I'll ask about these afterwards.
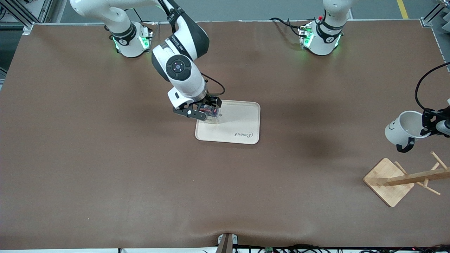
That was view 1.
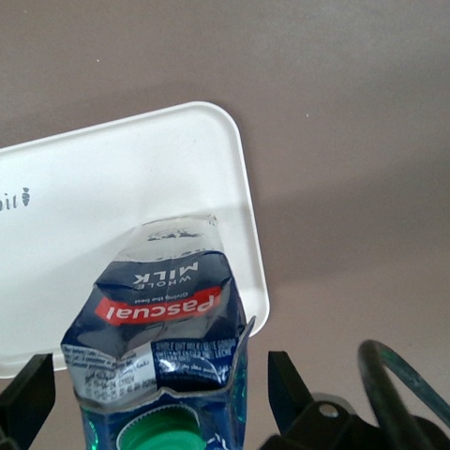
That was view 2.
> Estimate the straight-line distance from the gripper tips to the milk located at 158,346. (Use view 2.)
about 4.3 cm
